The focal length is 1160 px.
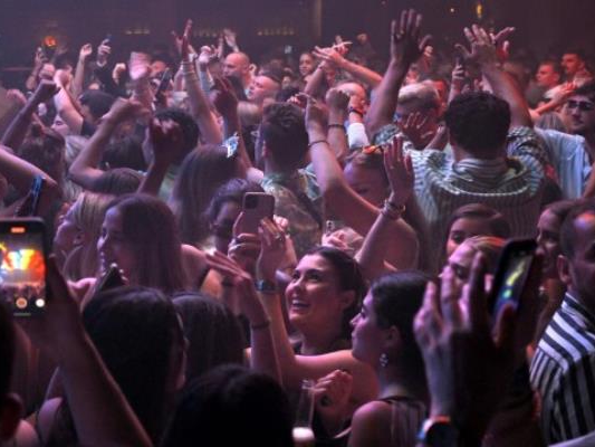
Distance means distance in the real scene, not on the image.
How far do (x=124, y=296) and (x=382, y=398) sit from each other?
2.59 ft

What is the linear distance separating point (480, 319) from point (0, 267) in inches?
47.7

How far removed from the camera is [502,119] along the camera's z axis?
198 inches

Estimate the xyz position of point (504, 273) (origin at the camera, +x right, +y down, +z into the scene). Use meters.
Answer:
(0.41, 0.10, 2.29)

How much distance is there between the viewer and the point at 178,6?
68.6 ft

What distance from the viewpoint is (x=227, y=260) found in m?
3.42

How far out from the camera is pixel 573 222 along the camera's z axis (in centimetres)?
394

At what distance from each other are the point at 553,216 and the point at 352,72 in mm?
4077

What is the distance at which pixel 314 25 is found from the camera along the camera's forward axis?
20891 millimetres

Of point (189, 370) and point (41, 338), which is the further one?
point (189, 370)

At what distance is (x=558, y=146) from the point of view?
615 cm

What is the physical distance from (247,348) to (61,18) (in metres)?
17.2

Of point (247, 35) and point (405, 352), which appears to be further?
point (247, 35)

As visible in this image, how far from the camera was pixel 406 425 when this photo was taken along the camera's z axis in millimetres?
3128

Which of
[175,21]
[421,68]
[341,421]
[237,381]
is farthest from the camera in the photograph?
[175,21]

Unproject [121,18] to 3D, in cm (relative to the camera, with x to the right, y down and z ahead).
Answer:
(-314, -365, 2076)

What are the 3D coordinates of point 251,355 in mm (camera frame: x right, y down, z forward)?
(-138, 400, 3523)

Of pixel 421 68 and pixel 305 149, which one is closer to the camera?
pixel 305 149

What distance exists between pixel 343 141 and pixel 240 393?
12.4ft

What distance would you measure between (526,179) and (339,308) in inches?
52.4

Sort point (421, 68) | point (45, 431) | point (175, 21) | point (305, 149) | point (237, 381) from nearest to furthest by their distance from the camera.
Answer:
point (237, 381), point (45, 431), point (305, 149), point (421, 68), point (175, 21)

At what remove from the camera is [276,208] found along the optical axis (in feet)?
16.8

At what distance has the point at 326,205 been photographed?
5.20m
